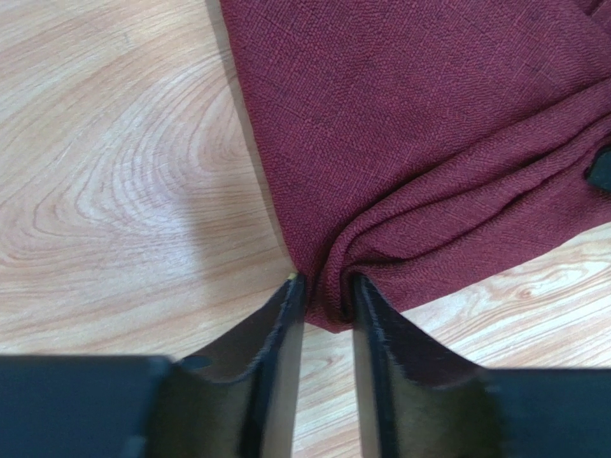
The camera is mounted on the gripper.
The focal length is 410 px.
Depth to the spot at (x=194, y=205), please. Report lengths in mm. 143mm.
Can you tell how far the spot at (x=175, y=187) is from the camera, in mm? 141mm.
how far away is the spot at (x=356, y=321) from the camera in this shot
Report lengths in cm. 14.1cm.
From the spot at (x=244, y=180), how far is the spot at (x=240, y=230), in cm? 1.8cm.
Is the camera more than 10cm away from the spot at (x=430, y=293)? Yep.
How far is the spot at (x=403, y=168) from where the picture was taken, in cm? 14.8cm.
